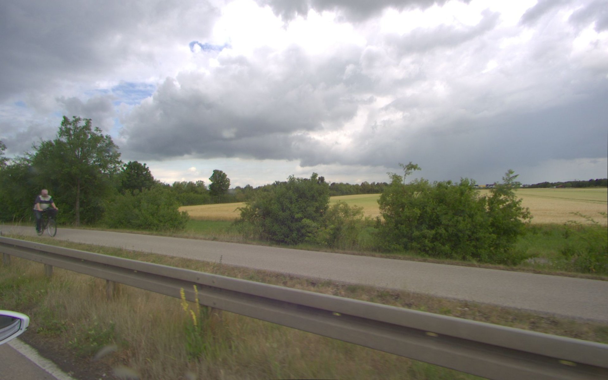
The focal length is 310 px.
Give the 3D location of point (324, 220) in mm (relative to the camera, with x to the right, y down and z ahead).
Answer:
(703, 837, 10981)

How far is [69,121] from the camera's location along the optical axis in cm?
1679

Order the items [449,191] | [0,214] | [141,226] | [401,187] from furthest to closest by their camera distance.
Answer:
[0,214] > [141,226] > [401,187] > [449,191]

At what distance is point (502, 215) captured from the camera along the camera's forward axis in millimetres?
7627

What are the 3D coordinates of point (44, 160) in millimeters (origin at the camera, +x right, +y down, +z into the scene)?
(-14218, -1867, 17018)

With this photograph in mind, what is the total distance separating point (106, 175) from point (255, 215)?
11432 millimetres

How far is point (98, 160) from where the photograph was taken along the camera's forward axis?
19972mm

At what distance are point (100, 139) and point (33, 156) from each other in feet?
19.3

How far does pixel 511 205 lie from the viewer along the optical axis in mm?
8030

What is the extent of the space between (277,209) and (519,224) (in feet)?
22.4

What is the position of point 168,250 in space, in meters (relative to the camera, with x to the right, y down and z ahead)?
(-3.96, 1.53, 9.10)

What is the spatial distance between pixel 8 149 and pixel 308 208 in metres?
29.2

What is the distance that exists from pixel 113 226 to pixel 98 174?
10.8 feet

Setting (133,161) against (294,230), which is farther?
(133,161)

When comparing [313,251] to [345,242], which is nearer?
[313,251]

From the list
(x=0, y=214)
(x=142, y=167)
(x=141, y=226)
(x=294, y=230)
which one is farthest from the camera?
(x=142, y=167)

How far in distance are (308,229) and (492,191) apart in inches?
215

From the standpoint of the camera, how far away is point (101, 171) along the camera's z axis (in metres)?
18.2

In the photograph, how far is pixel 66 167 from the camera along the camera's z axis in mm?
16851

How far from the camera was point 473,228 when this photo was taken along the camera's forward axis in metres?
7.76

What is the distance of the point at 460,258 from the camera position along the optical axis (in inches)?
303

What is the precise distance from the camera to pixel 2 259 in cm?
633
